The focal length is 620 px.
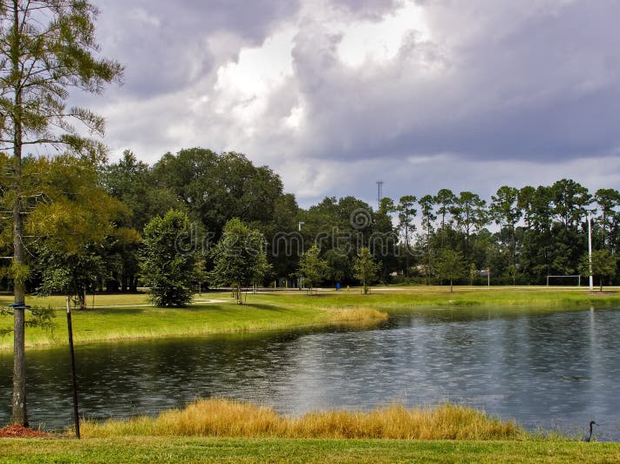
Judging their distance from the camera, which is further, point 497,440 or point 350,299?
point 350,299

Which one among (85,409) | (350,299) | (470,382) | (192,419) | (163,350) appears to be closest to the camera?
(192,419)

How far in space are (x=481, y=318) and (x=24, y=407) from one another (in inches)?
1921

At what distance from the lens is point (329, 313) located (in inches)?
2354

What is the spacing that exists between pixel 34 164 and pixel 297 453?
1038 centimetres

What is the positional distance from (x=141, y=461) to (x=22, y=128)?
10193 millimetres

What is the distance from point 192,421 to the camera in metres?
17.0

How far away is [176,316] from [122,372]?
1900cm

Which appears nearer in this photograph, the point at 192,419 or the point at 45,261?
the point at 192,419

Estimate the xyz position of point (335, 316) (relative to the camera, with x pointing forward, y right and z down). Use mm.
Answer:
(58609, 2390, 8005)

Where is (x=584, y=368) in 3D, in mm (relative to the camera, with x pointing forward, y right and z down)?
(30273, 13383, 6674)

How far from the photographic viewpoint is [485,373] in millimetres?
29537

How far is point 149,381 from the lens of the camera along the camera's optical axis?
2728 centimetres

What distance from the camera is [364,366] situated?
3136cm

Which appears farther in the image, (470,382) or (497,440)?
(470,382)

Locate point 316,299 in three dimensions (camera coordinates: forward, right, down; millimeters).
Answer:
(73068, 821, 8028)

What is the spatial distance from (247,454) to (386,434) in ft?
19.0

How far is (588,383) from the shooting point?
1038 inches

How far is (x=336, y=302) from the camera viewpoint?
73.6 metres

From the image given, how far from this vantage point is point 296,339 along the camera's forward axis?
43.1 meters

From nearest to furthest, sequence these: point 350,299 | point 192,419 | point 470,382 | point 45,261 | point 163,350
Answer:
point 192,419 < point 470,382 < point 163,350 < point 45,261 < point 350,299

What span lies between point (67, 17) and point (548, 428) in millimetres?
18121

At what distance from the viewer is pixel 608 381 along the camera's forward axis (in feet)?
87.3
